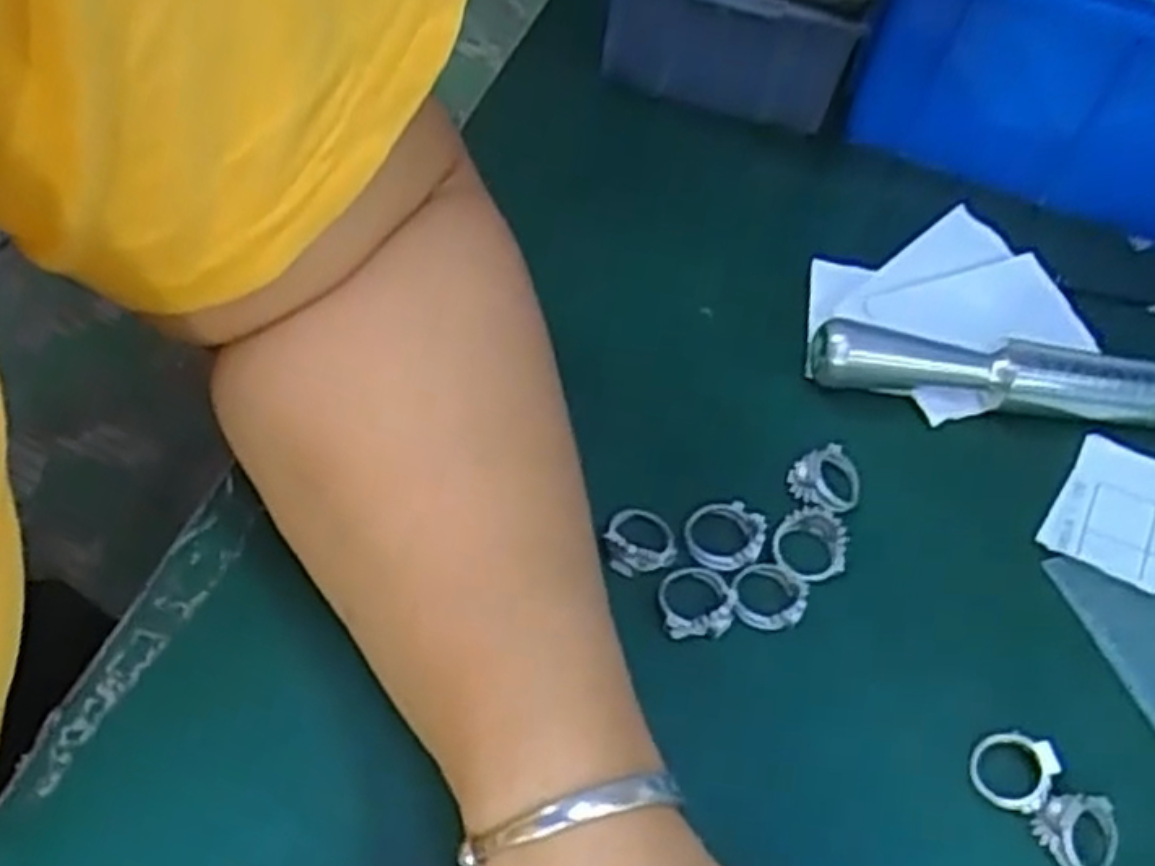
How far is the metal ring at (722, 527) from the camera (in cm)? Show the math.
Edges: (682, 537), (767, 537)
Actual span ≈ 2.6 cm
Apparent span = 767 − 682 = 85 px
Focal length ≈ 1070 px
Depth = focal length × actual span ÷ apparent span = 1070 × 2.6 ÷ 85 = 32.7 cm
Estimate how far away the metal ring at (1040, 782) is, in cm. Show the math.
Edges: (968, 773), (1062, 773)
Actual span ≈ 2.6 cm
Apparent span = 1062 − 968 = 94 px
Depth = focal length × actual span ÷ apparent span = 1070 × 2.6 ÷ 94 = 29.6 cm
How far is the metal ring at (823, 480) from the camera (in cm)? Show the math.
Edges: (785, 481), (859, 480)
Actual span ≈ 2.3 cm
Apparent span = √((859 − 785)² + (481 − 480)²) = 74 px
Depth = focal length × actual span ÷ apparent span = 1070 × 2.3 ÷ 74 = 33.3 cm
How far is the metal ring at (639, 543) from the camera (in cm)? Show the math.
Edges: (600, 539), (677, 539)
Actual span ≈ 2.3 cm
Apparent span = 677 − 600 = 77 px
Depth = focal length × actual span ÷ apparent span = 1070 × 2.3 ÷ 77 = 32.0 cm
